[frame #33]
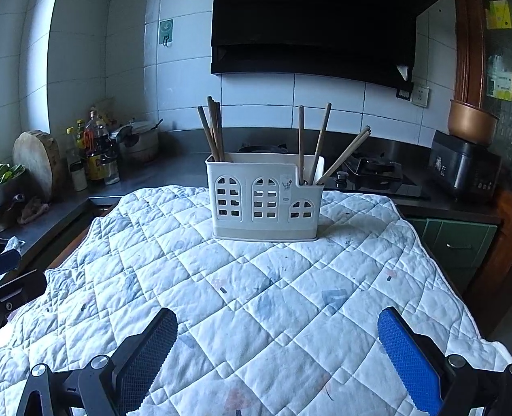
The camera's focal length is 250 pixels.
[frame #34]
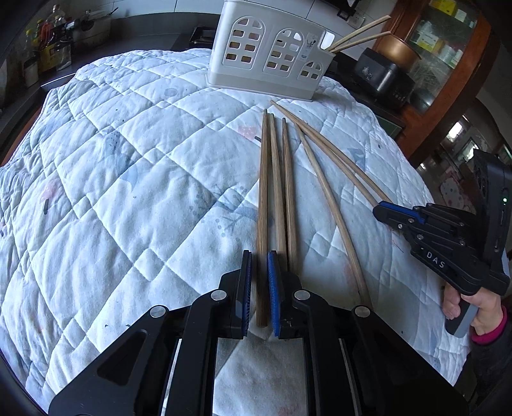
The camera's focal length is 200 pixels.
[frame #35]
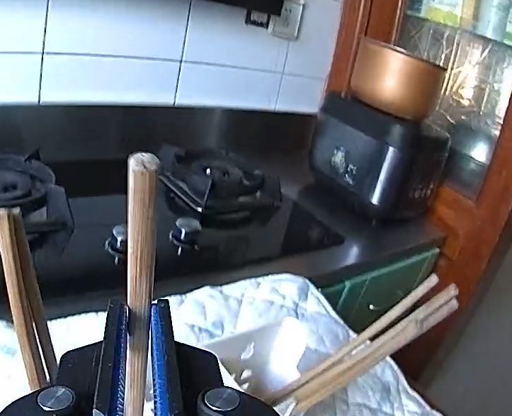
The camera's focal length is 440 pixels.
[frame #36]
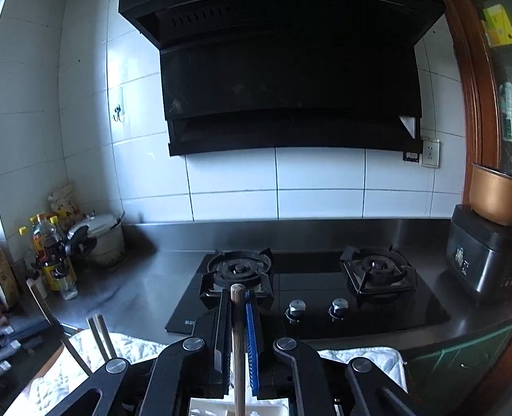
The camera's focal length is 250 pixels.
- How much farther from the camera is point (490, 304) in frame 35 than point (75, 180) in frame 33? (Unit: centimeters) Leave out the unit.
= 72.8
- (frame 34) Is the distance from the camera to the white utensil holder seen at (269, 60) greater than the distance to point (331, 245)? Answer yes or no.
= Yes.
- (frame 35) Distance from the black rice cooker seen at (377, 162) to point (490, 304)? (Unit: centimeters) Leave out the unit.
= 101.1
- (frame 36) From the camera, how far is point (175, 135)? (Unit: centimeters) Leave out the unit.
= 79.4
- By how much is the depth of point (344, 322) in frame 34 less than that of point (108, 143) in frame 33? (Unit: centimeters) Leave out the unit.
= 78.2
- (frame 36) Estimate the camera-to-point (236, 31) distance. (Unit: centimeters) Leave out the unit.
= 64.1
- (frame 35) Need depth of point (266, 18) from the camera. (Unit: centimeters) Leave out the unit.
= 107.0
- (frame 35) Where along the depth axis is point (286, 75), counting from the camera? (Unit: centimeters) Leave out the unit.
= 120.3
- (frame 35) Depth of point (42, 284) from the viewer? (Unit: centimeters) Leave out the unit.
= 50.4
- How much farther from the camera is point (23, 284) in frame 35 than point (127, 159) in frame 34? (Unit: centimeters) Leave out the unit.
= 3.4
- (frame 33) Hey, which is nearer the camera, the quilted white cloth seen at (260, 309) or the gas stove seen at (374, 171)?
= quilted white cloth
